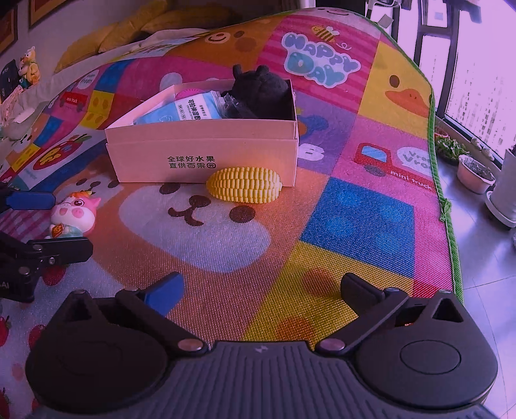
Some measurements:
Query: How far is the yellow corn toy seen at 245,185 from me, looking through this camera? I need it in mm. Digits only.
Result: 201
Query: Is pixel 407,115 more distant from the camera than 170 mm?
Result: yes
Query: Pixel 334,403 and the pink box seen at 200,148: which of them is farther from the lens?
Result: pink box seen at 200,148
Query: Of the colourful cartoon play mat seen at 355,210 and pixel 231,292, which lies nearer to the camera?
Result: pixel 231,292
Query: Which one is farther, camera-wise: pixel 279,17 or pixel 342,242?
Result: pixel 279,17
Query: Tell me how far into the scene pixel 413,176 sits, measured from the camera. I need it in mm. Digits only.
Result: 265
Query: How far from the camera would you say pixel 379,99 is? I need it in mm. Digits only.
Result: 353
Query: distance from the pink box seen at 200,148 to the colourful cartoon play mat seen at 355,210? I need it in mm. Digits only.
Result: 151
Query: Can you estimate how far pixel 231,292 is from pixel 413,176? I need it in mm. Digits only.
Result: 267
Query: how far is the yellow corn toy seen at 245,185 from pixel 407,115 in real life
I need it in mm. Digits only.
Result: 344
